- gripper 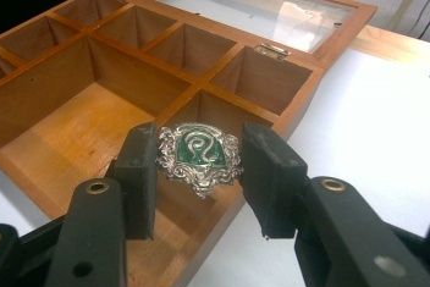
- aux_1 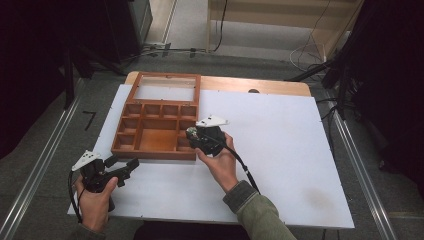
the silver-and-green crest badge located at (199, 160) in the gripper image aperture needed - 3 centimeters
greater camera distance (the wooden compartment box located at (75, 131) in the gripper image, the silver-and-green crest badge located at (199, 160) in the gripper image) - the wooden compartment box
